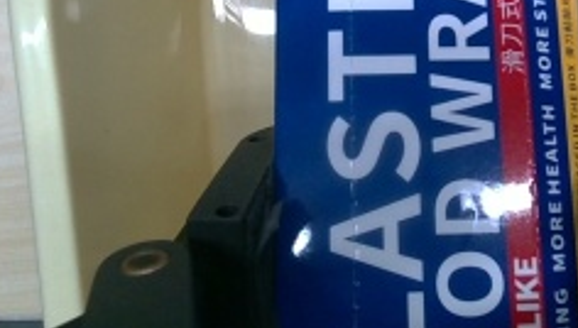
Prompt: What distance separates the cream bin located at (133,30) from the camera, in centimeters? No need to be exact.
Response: I'd estimate 20 cm.

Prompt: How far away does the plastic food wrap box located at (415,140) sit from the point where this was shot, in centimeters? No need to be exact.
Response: Roughly 8 cm.

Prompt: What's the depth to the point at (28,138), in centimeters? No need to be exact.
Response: Close to 15 cm.

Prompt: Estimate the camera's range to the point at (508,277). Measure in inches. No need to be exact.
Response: About 3 in.

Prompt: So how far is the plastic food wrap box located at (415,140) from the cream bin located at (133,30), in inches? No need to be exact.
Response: That's roughly 6 in.

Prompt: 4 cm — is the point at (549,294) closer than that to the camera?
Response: No.

